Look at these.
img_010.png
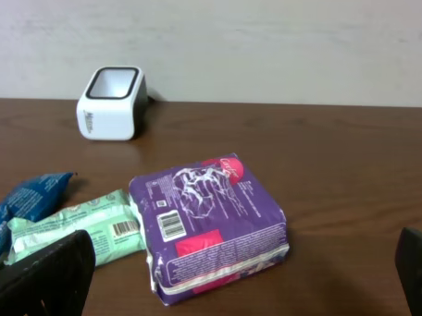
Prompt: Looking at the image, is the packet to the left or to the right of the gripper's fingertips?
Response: left

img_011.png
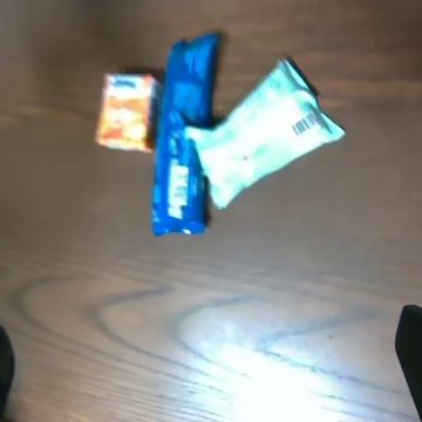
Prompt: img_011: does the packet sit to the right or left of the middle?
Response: right

